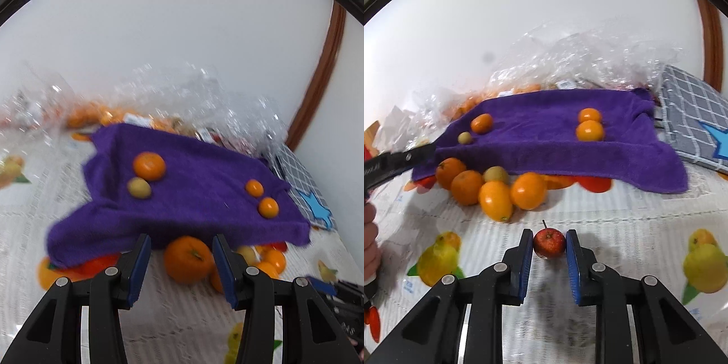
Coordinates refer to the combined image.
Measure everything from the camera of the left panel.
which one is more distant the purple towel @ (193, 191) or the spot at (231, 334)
The purple towel @ (193, 191).
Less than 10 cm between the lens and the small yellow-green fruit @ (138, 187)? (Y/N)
N.
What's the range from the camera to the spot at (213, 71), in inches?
About 16.3 in.
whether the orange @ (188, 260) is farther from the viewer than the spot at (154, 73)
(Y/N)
N.
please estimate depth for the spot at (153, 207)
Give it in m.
About 0.196 m.
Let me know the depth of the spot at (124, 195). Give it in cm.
About 19.4 cm.
